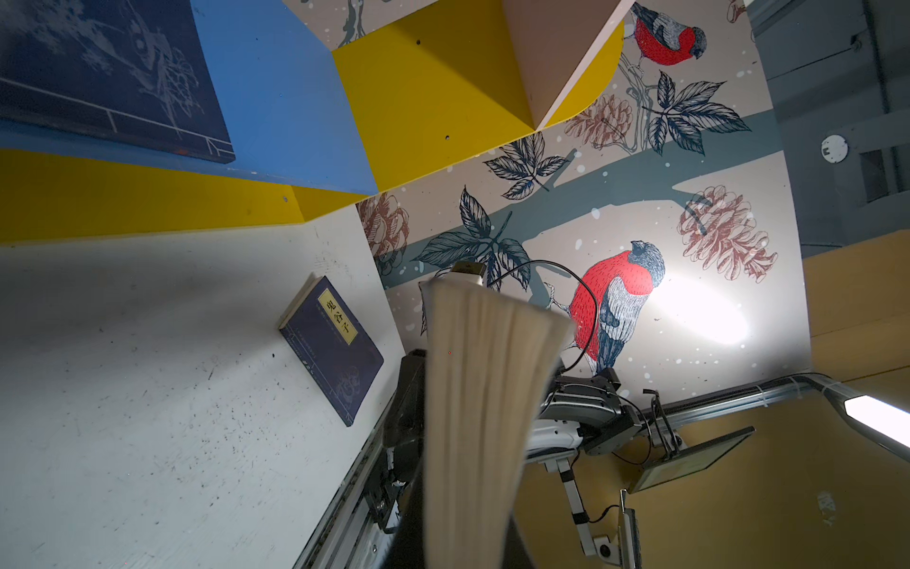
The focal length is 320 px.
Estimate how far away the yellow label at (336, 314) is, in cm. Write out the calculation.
Actual size ≈ 8.9 cm
Edge pixels: (322, 293), (353, 339)
Size in the image = √((353 − 322)² + (339 − 293)²) = 55 px
Distance from the camera = focal length × actual size / size in the image = 320 × 8.9 / 55 = 51.8 cm
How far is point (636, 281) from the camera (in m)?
0.766
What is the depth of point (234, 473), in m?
0.298
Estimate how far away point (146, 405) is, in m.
0.247
